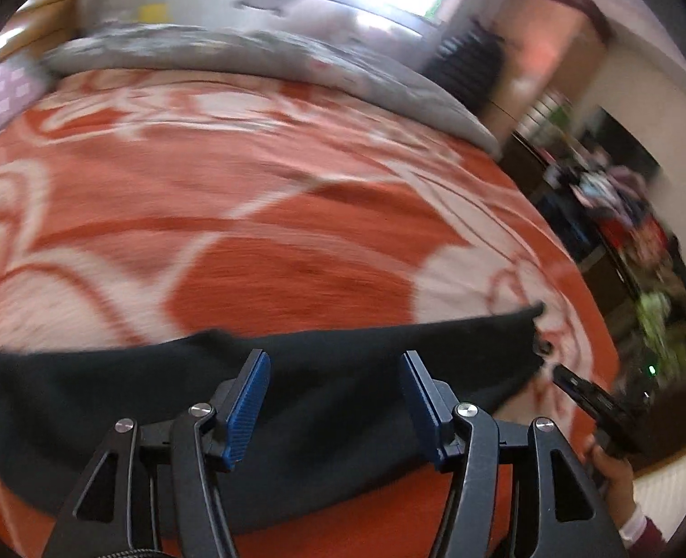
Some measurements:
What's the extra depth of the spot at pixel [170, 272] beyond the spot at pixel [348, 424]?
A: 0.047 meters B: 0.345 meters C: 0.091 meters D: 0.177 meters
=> A
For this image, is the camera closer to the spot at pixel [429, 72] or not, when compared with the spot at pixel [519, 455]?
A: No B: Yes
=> A
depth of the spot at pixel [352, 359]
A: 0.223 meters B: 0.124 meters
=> A
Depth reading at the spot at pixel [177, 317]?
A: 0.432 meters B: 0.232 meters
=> B
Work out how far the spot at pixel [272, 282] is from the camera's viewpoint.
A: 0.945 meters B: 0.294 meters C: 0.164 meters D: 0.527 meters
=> B
